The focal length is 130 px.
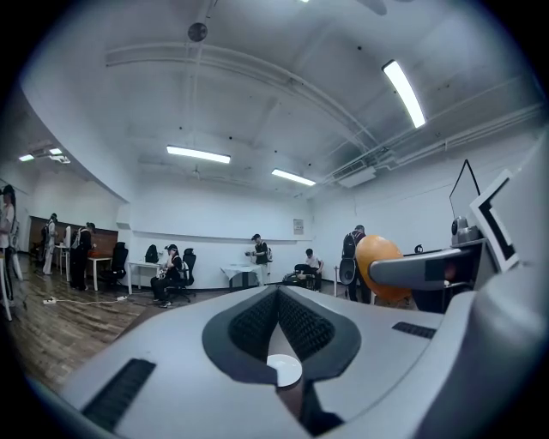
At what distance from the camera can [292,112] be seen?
2.145 metres

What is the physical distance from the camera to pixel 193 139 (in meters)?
2.483

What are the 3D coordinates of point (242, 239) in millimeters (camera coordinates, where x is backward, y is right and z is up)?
(-4017, -1110, -607)

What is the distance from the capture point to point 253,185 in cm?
437.7

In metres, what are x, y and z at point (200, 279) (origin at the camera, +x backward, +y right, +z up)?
(-3.205, -2.188, -1.665)

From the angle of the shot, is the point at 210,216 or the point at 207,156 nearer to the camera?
the point at 207,156

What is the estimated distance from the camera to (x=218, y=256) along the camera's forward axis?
3.582 meters

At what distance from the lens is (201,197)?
3.602 meters

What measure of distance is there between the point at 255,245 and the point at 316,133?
3.470 m

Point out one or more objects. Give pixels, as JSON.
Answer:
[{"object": "plate", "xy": [283, 369]}]

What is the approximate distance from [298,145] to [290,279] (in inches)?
130.43

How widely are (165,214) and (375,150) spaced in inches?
225.05

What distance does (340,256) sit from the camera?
4042mm

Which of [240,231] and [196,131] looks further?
[240,231]

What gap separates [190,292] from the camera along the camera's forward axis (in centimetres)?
282.4

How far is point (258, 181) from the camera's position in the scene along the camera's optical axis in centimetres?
433.4

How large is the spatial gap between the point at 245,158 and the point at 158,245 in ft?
11.317

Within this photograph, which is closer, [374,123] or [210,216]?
[374,123]
